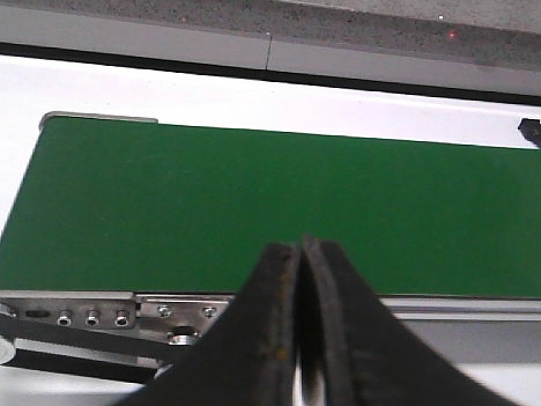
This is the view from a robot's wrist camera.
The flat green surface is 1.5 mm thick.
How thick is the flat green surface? The flat green surface is 1.5 mm thick.
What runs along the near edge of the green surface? A silver metal rail with bolts or screws runs along its near edge.
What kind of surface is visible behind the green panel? A plain white surface
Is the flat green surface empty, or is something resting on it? The green surface is empty.
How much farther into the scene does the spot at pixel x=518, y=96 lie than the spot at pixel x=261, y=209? 28.4 cm.
